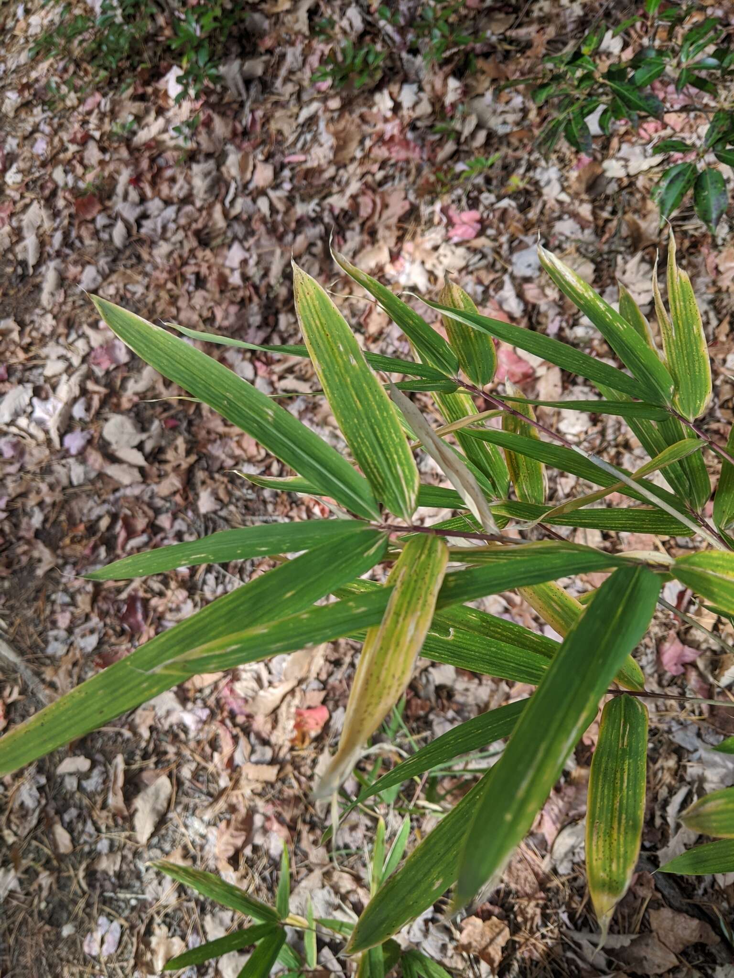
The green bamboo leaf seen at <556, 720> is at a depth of 31.0 cm.
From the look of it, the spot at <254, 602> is 36.0 cm from the camera.
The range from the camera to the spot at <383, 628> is 33.8 cm.
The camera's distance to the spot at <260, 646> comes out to 32.5 cm.
